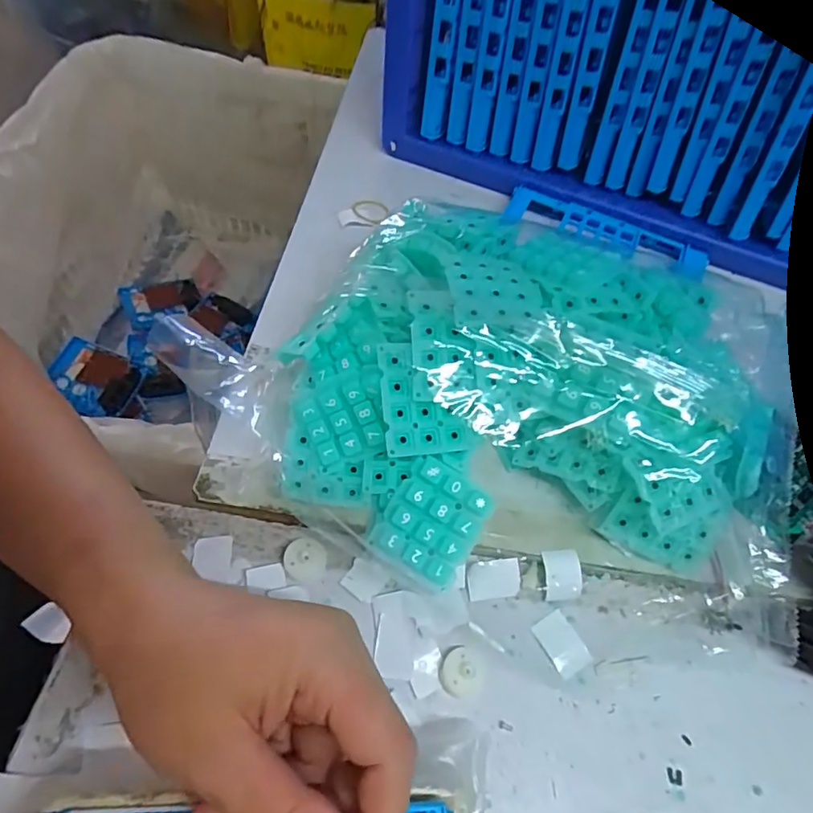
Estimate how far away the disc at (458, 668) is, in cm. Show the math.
Edge pixels: (460, 646), (460, 697)
Physical span ≈ 2.6 cm
Apparent span = 697 - 646 = 51 px
Focal length ≈ 540 px
Depth = focal length · physical span / apparent span = 540 · 2.6 / 51 = 27.5 cm
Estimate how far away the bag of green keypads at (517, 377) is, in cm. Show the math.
Edge pixels: (283, 431), (789, 431)
Physical span ≈ 29.4 cm
Apparent span = 789 - 283 = 506 px
Depth = focal length · physical span / apparent span = 540 · 29.4 / 506 = 31.4 cm
